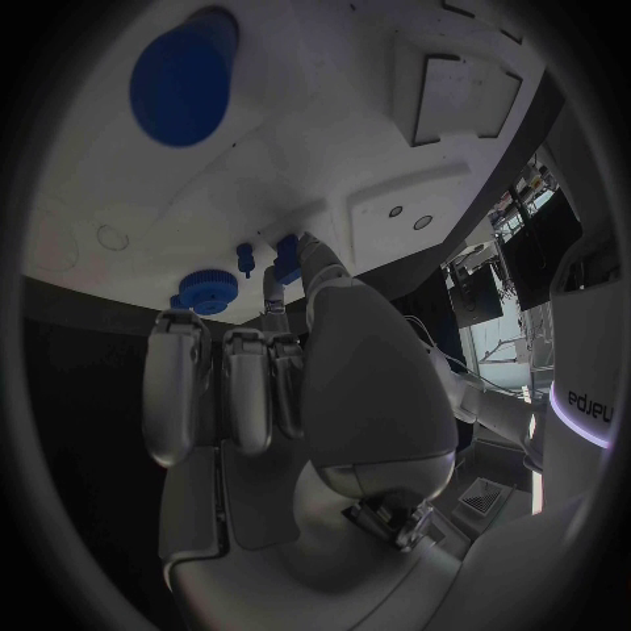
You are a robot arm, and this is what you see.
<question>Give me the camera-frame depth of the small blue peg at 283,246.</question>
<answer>The camera is 131 mm from the small blue peg at 283,246.</answer>
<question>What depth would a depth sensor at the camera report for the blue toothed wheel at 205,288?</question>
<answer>It's roughly 142 mm from the lens.</answer>
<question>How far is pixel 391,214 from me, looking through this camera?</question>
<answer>Around 136 mm.</answer>
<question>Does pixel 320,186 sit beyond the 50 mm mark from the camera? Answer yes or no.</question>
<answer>yes</answer>
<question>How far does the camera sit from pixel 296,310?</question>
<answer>Approximately 365 mm.</answer>
